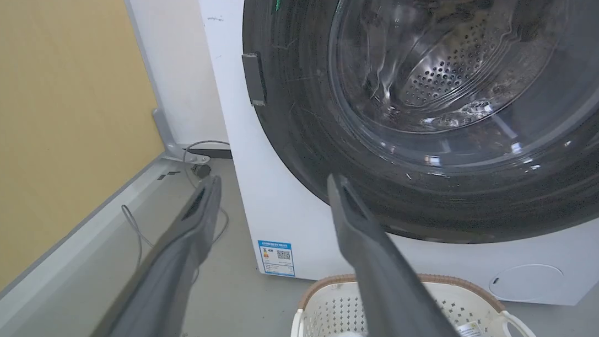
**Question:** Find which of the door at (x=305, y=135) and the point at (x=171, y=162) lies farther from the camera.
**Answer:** The point at (x=171, y=162)

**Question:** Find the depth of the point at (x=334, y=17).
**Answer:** 312 mm

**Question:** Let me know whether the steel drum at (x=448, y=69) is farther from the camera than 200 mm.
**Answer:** Yes

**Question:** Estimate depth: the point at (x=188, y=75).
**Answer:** 994 mm

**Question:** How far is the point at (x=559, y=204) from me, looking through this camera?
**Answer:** 345 mm

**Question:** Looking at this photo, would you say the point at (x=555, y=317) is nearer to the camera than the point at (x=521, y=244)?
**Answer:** No

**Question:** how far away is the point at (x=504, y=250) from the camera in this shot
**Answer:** 465 mm

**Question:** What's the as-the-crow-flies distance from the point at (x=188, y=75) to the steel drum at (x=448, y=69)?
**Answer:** 910 mm

